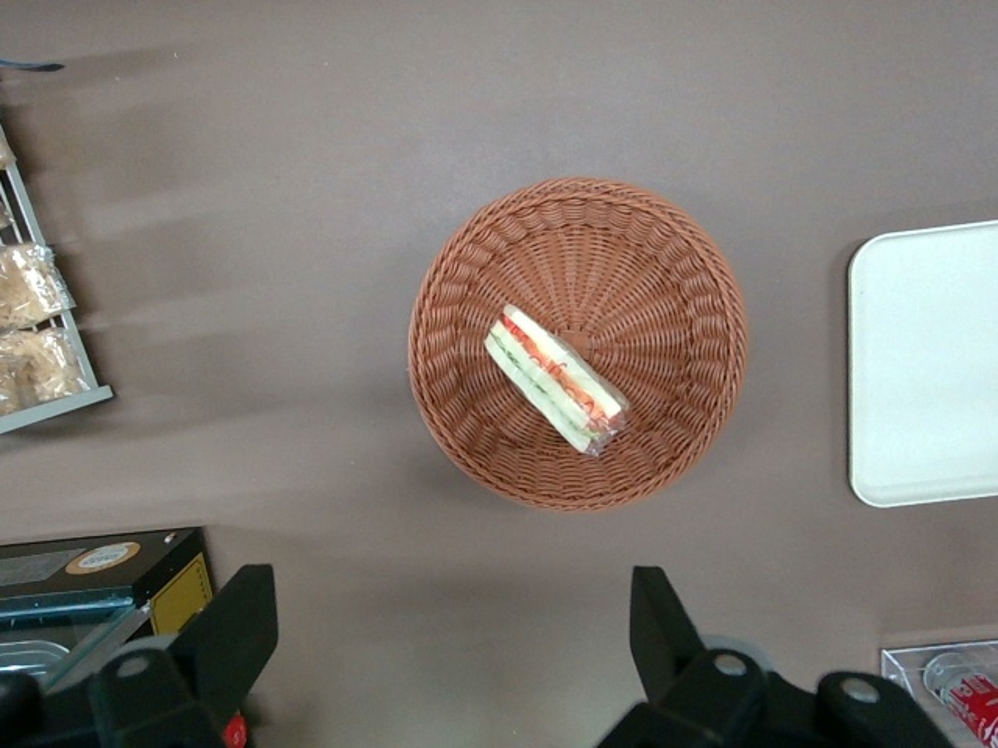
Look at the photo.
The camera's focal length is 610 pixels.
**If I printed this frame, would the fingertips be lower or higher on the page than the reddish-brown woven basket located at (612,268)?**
lower

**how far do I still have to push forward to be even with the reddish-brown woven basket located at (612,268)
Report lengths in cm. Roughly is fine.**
40

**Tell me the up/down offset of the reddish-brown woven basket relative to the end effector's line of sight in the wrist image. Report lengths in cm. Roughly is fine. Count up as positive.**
9

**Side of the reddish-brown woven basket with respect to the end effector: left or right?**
right

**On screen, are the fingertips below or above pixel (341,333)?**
below

